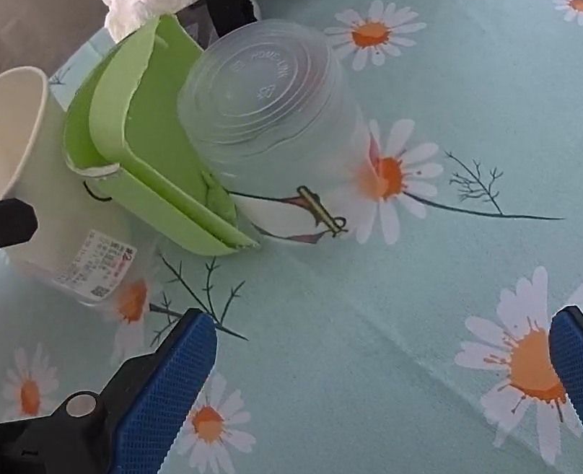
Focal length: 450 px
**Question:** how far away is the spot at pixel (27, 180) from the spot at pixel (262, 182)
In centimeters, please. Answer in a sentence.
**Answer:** The spot at pixel (27, 180) lies at a distance from the spot at pixel (262, 182) of about 8.9 cm.

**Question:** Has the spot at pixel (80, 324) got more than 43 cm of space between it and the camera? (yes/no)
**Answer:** No

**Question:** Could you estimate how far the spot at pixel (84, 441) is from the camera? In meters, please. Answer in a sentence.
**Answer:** The distance from the camera to the spot at pixel (84, 441) is 0.069 m.

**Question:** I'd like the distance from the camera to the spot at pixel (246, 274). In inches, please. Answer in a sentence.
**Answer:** Seen from the camera, the spot at pixel (246, 274) lies at a depth of 7.6 in.

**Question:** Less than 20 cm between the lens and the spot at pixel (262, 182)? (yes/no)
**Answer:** Yes

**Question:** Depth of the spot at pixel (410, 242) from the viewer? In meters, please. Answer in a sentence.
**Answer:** In this image, the depth of the spot at pixel (410, 242) is roughly 0.172 m.

